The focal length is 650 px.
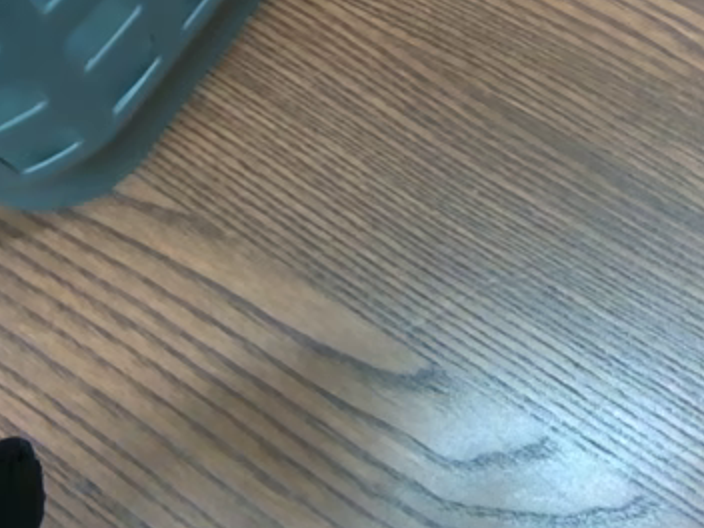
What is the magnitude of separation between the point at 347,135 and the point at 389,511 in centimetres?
11.8

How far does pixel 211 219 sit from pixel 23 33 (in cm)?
9.5

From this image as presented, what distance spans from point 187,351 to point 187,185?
0.055 m

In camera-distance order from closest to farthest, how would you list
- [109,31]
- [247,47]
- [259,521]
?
[109,31] → [259,521] → [247,47]

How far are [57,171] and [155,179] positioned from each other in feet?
0.158

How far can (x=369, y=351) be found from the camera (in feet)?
0.644

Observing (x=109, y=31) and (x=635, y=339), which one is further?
(x=635, y=339)

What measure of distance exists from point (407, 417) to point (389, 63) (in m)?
0.120

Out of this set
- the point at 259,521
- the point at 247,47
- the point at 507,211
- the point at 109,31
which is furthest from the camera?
the point at 247,47

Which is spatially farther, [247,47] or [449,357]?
[247,47]

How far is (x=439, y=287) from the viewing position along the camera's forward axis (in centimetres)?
20.1

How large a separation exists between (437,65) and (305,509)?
5.92 inches

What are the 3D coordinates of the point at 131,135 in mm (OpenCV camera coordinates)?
(-67, -39, 199)

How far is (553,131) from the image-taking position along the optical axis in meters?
0.216

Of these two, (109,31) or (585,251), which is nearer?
(109,31)

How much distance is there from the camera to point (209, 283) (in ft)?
0.669

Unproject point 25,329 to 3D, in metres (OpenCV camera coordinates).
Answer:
(-0.100, 0.020, 0.202)

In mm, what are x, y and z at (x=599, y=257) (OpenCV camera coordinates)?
(78, -2, 202)

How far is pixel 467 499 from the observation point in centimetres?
18.3

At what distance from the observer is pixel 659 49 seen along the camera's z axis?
0.224 metres

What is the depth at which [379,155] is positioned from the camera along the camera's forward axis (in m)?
0.215

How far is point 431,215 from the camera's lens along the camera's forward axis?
20.8 cm

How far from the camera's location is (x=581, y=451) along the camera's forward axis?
0.186 m
